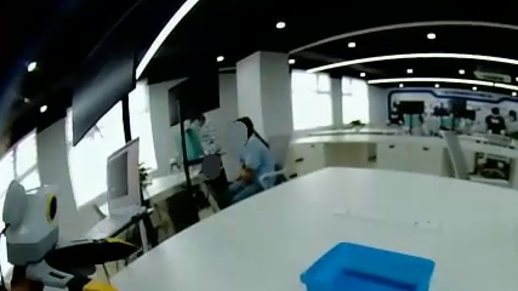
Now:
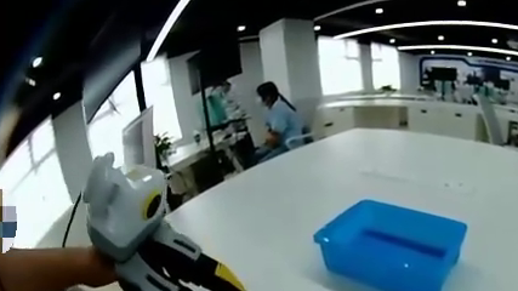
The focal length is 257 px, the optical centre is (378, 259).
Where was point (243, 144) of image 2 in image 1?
[217, 180]
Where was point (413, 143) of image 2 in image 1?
[383, 182]
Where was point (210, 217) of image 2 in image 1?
[193, 256]
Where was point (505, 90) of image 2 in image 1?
[471, 120]
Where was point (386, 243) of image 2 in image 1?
[363, 280]
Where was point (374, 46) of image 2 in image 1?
[345, 80]
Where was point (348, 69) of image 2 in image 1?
[319, 104]
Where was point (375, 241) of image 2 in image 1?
[353, 279]
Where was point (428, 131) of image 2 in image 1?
[397, 168]
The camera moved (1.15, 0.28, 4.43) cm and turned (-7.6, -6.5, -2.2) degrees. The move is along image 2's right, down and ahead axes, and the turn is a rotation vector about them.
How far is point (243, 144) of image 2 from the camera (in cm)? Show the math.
Same point in image 1: (217, 180)
Lens distortion: too large to triangulate
Depth ≈ 211.2 cm
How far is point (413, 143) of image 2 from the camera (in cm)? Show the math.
Same point in image 1: (383, 182)
Lens distortion: too large to triangulate
Depth ≈ 87.9 cm
